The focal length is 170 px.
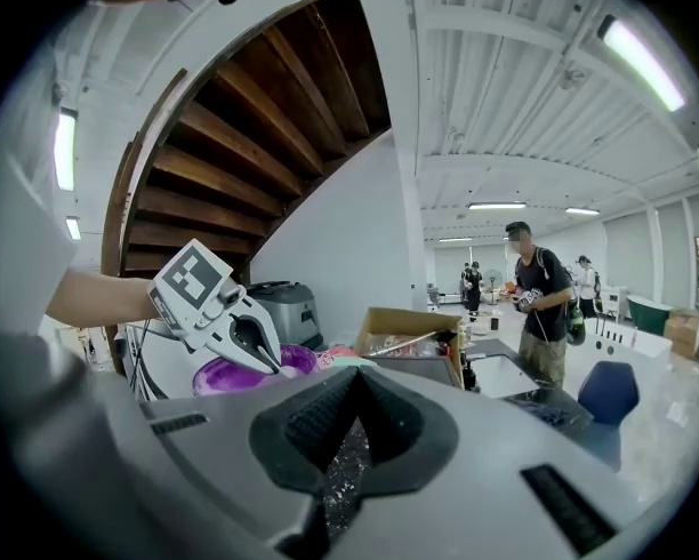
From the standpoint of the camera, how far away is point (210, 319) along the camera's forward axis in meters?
0.17

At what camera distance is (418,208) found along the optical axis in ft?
6.54

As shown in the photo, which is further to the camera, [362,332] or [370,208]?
[370,208]

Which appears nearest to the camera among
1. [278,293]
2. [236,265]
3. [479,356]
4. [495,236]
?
[479,356]

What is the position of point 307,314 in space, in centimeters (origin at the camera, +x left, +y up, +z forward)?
(32.3, -26.8, 130.1)

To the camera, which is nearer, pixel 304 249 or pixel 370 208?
pixel 370 208

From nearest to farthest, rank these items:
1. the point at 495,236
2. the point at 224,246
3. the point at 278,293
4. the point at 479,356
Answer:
1. the point at 479,356
2. the point at 278,293
3. the point at 224,246
4. the point at 495,236

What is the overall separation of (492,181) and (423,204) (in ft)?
4.76

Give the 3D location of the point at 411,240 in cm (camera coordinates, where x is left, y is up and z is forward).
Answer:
(-56.7, 36.3, 149.7)

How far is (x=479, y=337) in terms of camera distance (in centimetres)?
287.9

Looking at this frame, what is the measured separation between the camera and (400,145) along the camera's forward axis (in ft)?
4.52

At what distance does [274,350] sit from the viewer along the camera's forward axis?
226mm

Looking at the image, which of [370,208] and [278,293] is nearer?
[278,293]

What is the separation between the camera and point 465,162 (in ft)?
5.51

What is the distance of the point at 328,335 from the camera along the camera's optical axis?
62.99 inches

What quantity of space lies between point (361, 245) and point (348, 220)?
256 mm

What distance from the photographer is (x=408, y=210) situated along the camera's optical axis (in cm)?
147.7

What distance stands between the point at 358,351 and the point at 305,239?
117.6 cm

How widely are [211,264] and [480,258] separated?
6.01 meters

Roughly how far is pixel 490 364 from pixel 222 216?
2194 millimetres

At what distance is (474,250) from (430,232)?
173.8 cm

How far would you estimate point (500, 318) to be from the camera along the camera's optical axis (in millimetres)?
3631

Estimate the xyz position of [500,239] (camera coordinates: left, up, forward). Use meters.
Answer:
(-4.398, 1.206, 3.942)
